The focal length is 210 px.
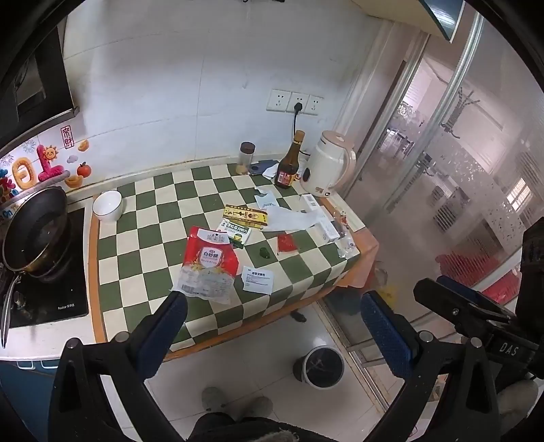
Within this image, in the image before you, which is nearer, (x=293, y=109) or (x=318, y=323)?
(x=293, y=109)

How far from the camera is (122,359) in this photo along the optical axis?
0.176 feet

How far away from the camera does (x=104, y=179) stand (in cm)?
54.5

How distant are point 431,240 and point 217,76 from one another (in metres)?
0.965

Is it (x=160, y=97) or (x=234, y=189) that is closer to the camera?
(x=160, y=97)

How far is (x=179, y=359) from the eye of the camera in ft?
2.977

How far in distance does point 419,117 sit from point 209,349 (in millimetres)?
1481

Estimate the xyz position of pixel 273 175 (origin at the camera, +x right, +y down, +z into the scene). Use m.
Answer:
(-0.002, -0.221, 0.822)

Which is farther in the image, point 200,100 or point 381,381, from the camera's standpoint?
point 381,381

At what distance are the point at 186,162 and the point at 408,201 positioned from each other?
0.886 meters

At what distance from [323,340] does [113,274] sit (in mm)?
1248

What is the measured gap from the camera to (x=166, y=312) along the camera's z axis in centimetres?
8.8

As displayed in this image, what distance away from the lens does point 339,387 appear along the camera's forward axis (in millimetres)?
1016

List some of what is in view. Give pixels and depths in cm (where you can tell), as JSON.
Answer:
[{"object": "table", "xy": [150, 299], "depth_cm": 42.0}, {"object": "red packet", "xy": [286, 243], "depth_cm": 63.5}, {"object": "small green scrap", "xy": [264, 252], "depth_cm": 59.3}, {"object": "yellow box", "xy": [245, 215], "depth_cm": 65.6}, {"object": "red-and-clear sugar bag", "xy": [208, 265]}, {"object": "white sachet", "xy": [258, 279], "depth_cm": 53.7}]

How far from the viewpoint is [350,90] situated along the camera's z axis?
689 millimetres

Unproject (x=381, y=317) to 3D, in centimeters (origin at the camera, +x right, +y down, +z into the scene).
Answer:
(5.2, 4.2, 8.5)

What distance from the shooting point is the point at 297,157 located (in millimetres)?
727

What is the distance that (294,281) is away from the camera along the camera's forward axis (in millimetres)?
560
